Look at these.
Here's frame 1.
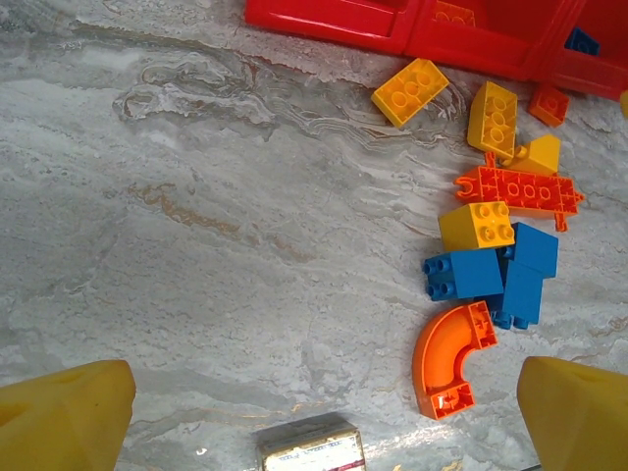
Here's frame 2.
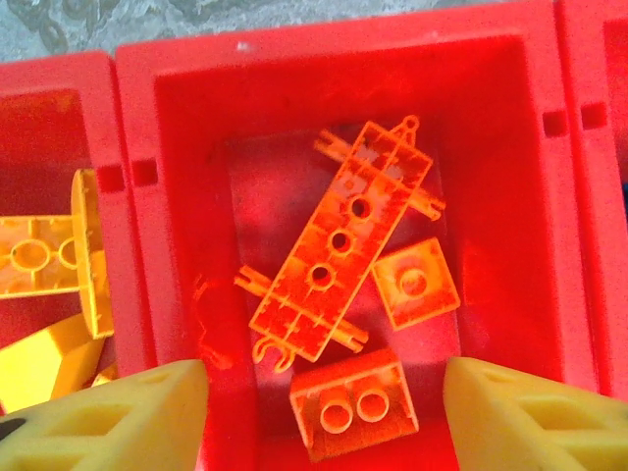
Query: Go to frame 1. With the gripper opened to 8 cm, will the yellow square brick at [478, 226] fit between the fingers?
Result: Yes
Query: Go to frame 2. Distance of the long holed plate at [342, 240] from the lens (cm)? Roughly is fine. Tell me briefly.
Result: From the lens, the long holed plate at [342, 240] is about 16 cm away.
